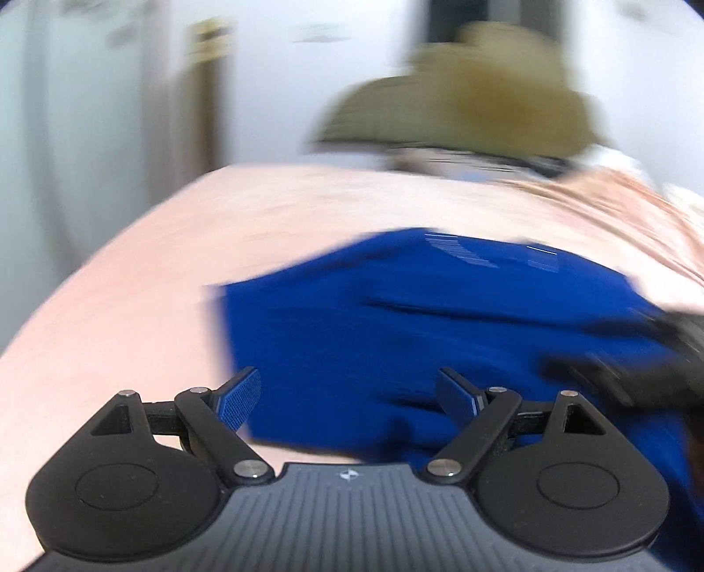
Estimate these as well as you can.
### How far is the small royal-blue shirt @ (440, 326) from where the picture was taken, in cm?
26.7 cm.

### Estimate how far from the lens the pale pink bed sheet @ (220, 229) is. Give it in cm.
41.7 cm.

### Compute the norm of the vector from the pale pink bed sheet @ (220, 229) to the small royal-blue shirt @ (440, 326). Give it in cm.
31.3 cm.

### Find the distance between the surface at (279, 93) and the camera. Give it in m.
1.250 m.

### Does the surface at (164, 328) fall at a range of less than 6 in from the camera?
No.

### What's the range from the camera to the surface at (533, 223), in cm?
54.3 cm.

